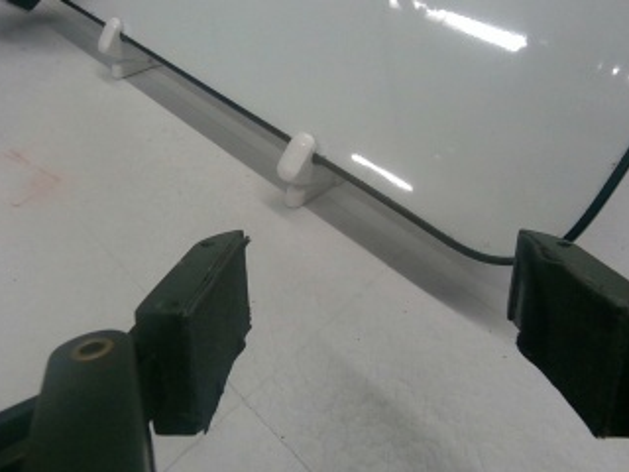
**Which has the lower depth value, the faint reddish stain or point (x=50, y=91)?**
the faint reddish stain

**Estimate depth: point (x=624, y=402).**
about 2.6 in

